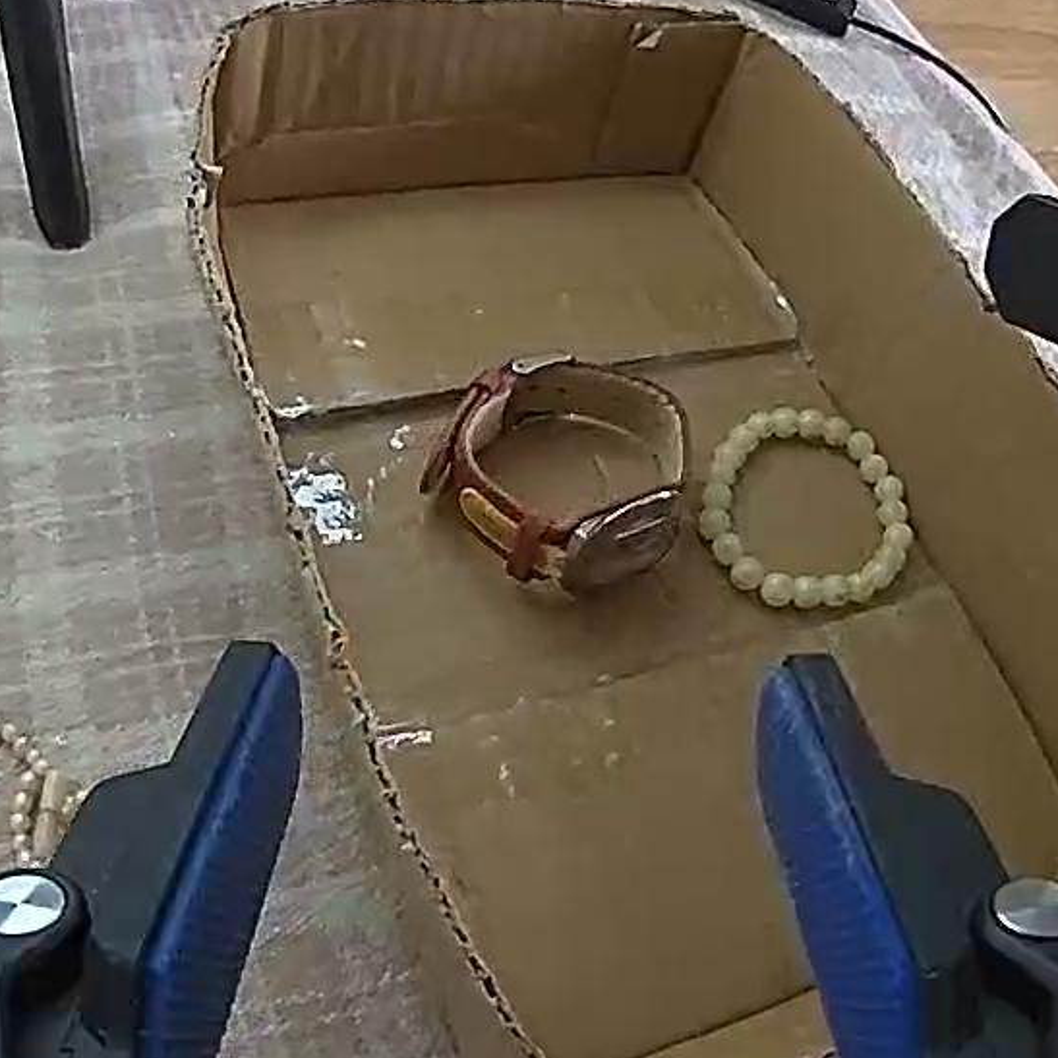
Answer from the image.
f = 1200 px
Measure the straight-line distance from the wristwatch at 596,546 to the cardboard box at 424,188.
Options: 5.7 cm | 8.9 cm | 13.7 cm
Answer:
13.7 cm
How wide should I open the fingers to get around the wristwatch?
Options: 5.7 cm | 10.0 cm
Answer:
5.7 cm
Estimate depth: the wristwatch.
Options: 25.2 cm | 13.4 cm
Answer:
25.2 cm
